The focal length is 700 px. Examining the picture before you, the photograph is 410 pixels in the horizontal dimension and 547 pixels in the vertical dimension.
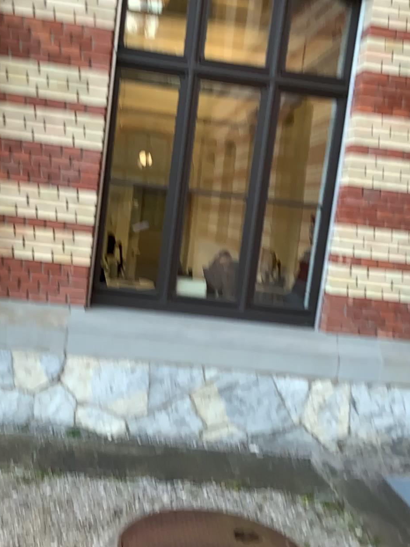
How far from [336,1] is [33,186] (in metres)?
2.50

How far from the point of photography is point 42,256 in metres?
4.67

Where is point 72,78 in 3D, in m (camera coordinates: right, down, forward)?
(-0.87, -1.28, 4.59)

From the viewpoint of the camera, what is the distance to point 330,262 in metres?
4.93

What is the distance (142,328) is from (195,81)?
1774 mm

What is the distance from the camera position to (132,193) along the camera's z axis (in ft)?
16.3

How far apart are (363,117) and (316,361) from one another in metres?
1.73

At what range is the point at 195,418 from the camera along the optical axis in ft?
15.8

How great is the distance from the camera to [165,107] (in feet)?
16.2

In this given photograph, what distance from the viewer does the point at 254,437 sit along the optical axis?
15.9 feet

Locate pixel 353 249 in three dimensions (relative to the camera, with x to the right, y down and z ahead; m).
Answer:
(1.04, -0.17, 4.94)

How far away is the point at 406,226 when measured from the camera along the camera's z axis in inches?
195

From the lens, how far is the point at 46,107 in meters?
4.59

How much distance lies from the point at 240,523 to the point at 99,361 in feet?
5.45

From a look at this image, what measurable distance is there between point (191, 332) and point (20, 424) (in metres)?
1.30

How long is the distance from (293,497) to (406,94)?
281cm

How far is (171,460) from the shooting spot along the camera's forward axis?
4444mm

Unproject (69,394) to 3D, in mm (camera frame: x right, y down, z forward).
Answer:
(-914, 819, 4674)
